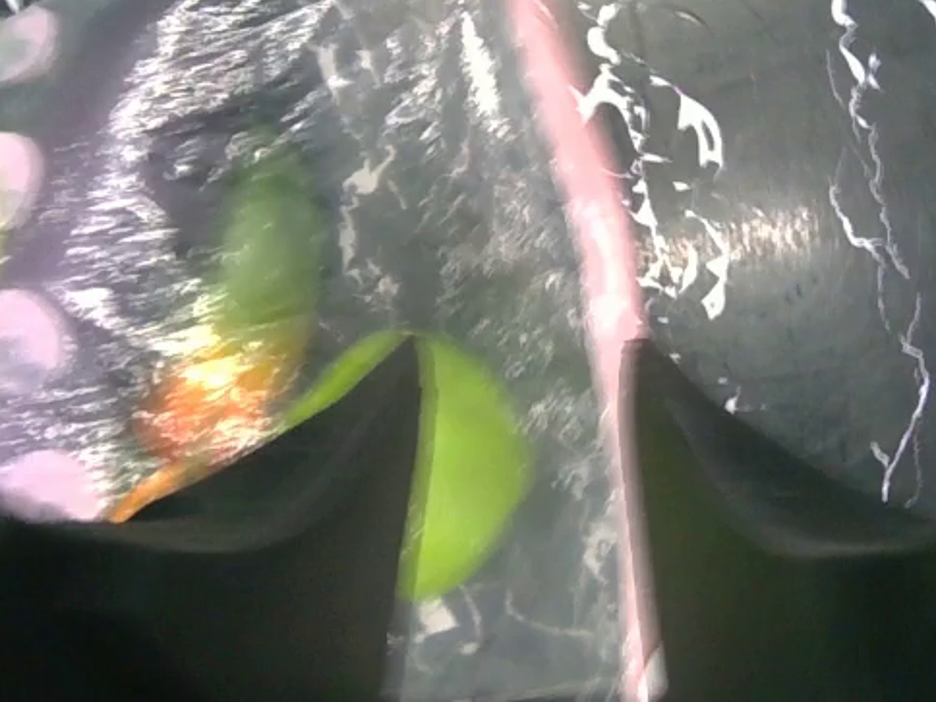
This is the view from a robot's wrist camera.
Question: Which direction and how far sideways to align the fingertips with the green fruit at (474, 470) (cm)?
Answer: 1.5 centimeters left, approximately.

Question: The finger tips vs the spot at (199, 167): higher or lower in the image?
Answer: The finger tips are lower in the image.

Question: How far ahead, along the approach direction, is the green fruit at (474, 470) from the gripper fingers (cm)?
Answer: The green fruit at (474, 470): 2.6 centimeters.

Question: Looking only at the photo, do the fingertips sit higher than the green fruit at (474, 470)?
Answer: Yes.

